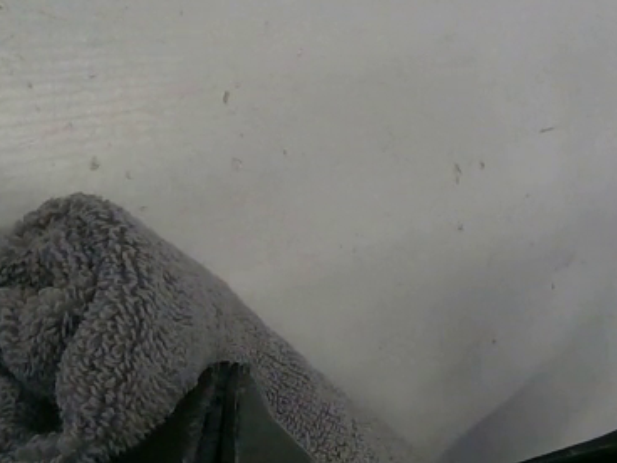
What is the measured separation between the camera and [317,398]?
6.43 inches

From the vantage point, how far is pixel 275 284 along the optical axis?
0.193 metres

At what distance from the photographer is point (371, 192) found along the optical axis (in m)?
0.218

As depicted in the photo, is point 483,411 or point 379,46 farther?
point 483,411

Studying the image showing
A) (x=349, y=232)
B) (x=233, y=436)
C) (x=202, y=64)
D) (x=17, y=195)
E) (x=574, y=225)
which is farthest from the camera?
(x=574, y=225)

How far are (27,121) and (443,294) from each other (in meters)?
0.154

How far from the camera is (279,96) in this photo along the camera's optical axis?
19.5 cm

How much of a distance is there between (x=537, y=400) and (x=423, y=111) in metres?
0.132

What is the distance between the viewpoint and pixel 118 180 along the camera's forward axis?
16.3 cm

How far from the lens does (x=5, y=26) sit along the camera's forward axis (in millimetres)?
147

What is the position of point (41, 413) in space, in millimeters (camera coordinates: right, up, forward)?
(-51, -35, 120)

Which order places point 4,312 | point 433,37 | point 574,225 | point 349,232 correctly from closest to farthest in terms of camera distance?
1. point 4,312
2. point 349,232
3. point 433,37
4. point 574,225

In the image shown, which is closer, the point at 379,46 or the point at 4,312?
the point at 4,312

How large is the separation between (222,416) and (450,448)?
156 millimetres

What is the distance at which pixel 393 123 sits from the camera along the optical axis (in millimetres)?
226

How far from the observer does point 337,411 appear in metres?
0.167

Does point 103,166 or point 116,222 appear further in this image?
point 103,166

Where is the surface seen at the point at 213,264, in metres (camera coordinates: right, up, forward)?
(-0.026, -0.009, 0.179)

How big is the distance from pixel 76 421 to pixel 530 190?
0.217 meters

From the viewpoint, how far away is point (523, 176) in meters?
0.273

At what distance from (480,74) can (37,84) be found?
0.551 ft

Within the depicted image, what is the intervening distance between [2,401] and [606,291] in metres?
0.277

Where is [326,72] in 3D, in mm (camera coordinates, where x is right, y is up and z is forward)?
(5, 49, 207)
